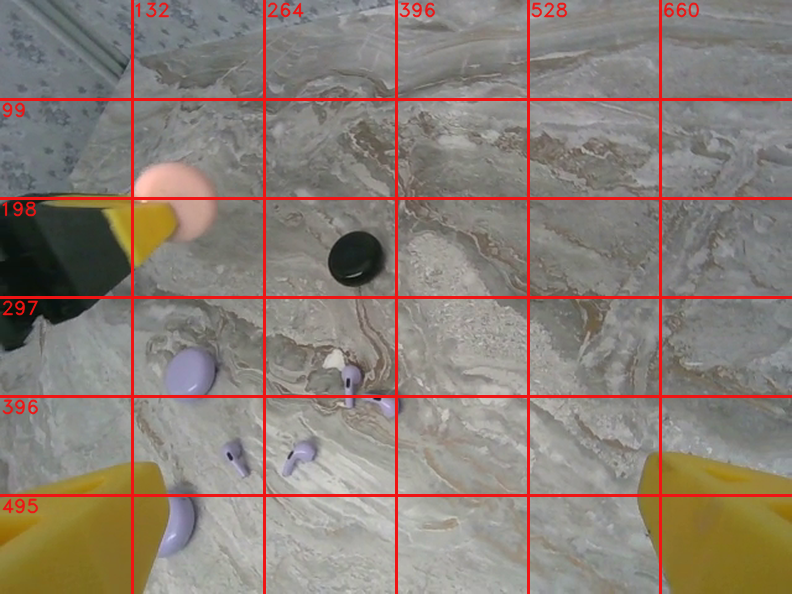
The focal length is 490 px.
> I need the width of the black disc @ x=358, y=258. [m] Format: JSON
{"answer_m": 0.050}
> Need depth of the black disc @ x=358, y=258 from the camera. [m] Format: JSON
{"answer_m": 0.401}
